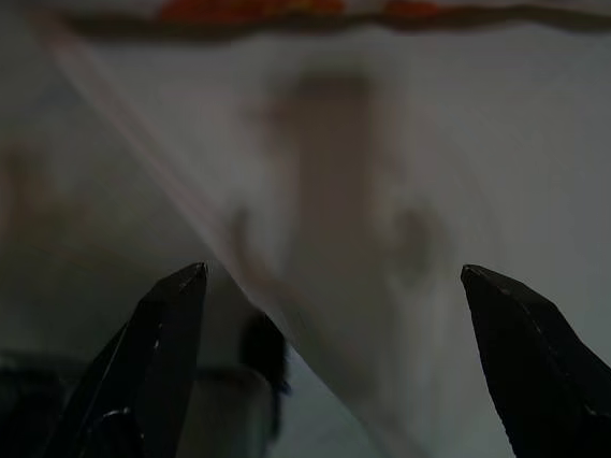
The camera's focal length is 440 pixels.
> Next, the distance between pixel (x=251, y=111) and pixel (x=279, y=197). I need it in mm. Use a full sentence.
The distance of pixel (x=251, y=111) from pixel (x=279, y=197) is about 44 mm.
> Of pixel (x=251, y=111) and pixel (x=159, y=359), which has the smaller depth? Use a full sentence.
Looking at pixel (x=251, y=111) and pixel (x=159, y=359), the camera sits closer to pixel (x=159, y=359).
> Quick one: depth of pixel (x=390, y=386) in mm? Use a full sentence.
The distance between the lens and pixel (x=390, y=386) is 196 mm.
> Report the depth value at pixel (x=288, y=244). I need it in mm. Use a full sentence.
Pixel (x=288, y=244) has a depth from the camera of 206 mm.
